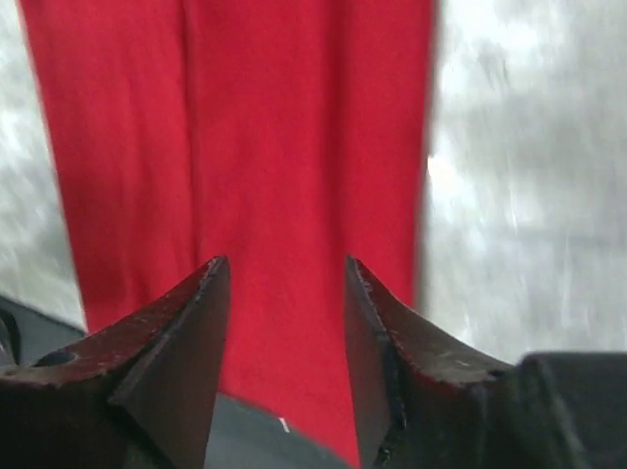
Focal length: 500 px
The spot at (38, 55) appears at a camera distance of 0.298 m.
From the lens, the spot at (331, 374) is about 0.265 m away.
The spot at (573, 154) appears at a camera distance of 0.176 m.
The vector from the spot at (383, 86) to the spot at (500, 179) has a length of 0.058 m.
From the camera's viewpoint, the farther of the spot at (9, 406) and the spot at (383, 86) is the spot at (383, 86).
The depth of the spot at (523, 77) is 0.174 m.
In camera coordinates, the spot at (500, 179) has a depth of 0.191 m.
